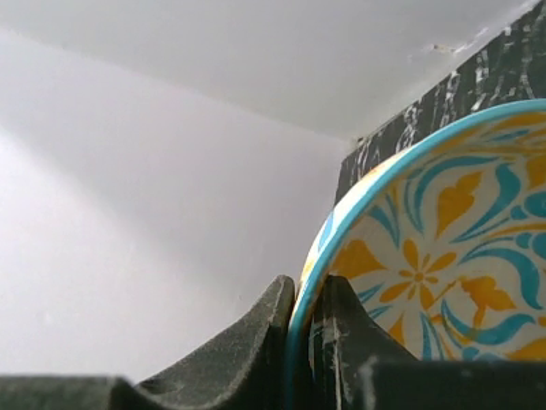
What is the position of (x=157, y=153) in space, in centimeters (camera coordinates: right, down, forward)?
(-19.1, -8.5, 93.5)

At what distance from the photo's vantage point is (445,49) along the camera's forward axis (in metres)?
0.654

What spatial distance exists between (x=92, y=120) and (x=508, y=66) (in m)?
0.660

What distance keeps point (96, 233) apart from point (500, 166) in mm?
819

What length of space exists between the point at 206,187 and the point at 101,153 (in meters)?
0.176

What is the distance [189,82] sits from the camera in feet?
3.068

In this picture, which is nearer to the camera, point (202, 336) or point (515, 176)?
point (515, 176)

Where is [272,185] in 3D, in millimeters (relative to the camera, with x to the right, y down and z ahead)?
(1, -35, 972)

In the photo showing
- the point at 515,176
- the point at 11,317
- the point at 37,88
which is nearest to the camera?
the point at 515,176

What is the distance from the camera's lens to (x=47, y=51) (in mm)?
918

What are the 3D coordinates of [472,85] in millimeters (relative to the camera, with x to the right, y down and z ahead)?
(228, -137, 595)

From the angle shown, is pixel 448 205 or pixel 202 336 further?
pixel 202 336

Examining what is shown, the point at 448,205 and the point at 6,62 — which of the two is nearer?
the point at 448,205

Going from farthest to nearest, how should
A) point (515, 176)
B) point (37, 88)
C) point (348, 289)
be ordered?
point (37, 88), point (515, 176), point (348, 289)

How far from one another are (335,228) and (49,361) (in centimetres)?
84.0

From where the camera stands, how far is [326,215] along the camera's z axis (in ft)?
3.236

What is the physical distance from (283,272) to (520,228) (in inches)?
31.34

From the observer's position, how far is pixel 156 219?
918mm

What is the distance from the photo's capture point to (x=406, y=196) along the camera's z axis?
0.517 ft

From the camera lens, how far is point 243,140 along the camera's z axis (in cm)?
97.2

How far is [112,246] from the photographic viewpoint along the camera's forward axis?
89.7 cm

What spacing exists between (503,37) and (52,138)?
27.21 inches

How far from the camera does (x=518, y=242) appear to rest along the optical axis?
0.548ft
